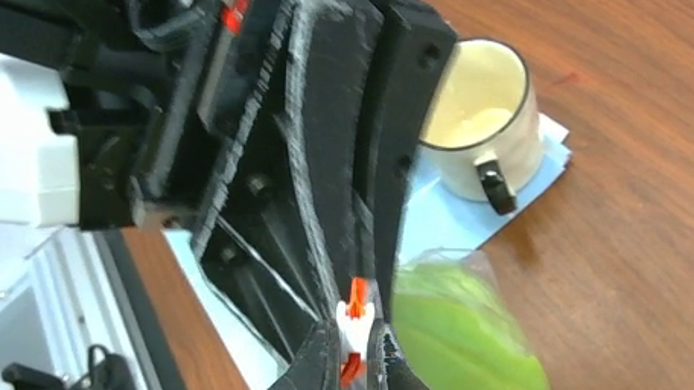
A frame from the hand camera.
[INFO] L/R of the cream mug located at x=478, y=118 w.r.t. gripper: right
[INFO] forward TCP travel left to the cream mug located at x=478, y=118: 30.7 centimetres
